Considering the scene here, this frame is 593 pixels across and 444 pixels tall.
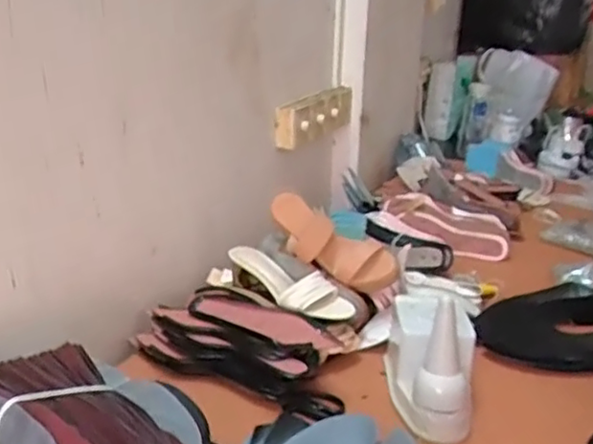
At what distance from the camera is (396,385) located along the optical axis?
89.9 cm

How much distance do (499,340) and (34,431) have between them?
30.63 inches

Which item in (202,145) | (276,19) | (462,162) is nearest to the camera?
(202,145)

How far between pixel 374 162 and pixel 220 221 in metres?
0.707

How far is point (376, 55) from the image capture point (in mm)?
1706

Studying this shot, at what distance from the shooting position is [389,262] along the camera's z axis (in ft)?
3.464

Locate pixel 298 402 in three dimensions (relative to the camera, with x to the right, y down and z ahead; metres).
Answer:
(0.003, 0.236, 0.866)

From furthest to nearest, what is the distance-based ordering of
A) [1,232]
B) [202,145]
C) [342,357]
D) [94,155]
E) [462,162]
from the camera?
1. [462,162]
2. [202,145]
3. [342,357]
4. [94,155]
5. [1,232]

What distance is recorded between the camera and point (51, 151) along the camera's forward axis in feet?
2.650

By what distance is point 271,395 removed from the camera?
0.875m

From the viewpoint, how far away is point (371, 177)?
1841mm

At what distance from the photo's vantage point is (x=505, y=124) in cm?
241.0

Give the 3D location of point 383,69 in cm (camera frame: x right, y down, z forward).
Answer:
(23.0, -40.4, 174.6)

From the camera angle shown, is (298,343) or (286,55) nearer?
(298,343)

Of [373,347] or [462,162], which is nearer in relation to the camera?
[373,347]

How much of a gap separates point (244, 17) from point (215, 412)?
699mm

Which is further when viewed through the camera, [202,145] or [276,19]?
[276,19]

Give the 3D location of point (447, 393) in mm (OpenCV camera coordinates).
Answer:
(188, 213, 819)

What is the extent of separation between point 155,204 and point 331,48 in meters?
0.736

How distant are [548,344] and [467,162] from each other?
43.69 inches

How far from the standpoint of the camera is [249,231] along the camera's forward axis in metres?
1.313

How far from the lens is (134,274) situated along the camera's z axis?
39.55 inches

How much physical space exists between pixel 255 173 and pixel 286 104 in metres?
0.167
